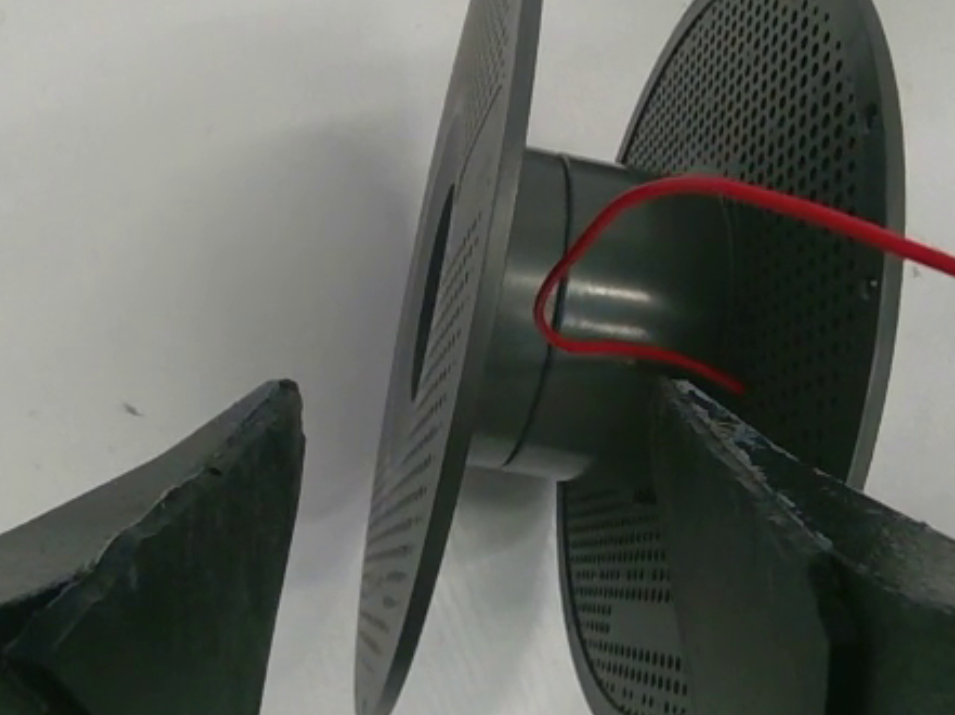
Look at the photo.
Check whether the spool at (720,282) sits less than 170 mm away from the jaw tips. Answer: Yes.
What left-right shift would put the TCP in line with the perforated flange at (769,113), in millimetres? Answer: right 60
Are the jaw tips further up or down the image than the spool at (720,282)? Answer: Down.
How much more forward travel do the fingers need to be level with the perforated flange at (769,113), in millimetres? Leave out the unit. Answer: 76
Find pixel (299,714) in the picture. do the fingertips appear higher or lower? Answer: Higher.
